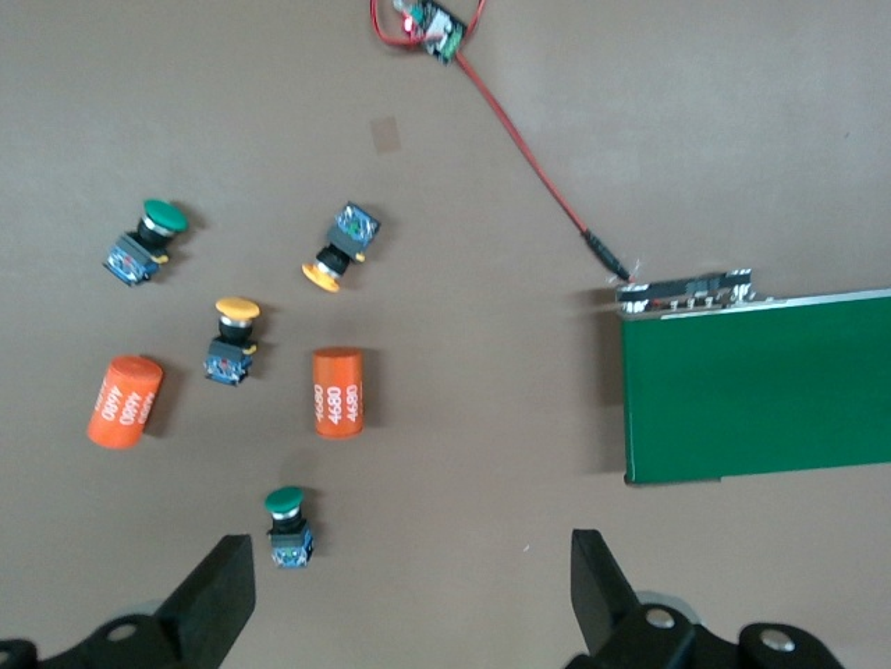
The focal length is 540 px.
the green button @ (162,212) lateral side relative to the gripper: left
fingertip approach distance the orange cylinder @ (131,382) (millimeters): 340
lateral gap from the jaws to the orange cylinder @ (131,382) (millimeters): left 290
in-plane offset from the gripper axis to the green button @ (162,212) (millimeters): left 250, up 149
